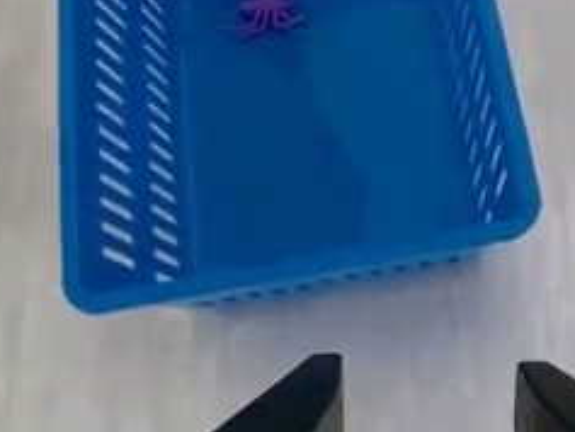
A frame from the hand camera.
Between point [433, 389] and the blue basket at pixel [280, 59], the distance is twelve centimetres.
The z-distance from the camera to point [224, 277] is eighteen centimetres.
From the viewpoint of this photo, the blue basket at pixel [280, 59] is twenty-seven centimetres away.
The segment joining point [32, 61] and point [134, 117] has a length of eight centimetres.
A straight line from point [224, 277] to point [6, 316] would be eleven centimetres long.
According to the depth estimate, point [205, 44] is twenty-eight centimetres from the camera.
